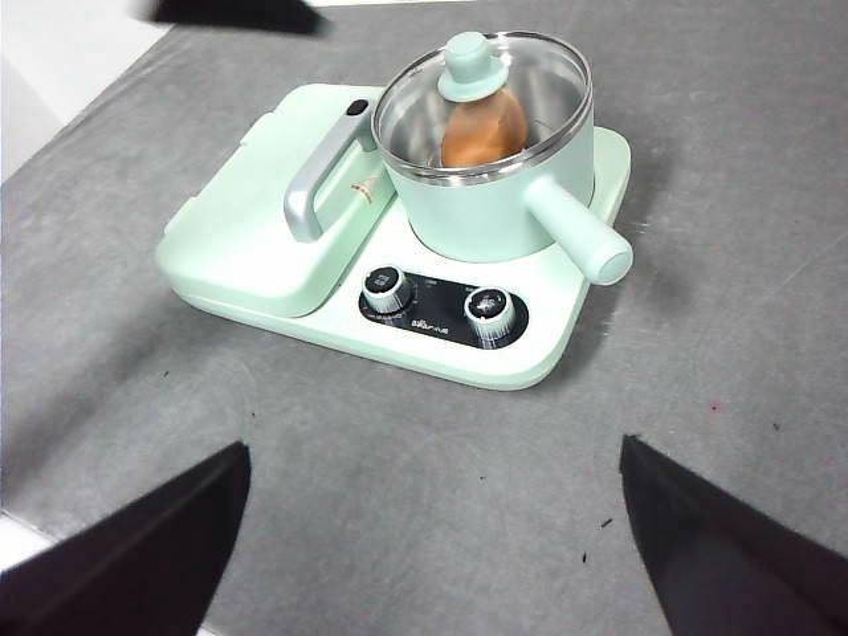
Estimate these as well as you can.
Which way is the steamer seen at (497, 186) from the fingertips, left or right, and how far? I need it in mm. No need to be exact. right by 41 mm
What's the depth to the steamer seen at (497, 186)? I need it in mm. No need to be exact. 390 mm
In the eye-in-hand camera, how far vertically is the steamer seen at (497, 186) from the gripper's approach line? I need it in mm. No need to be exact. up by 10 mm
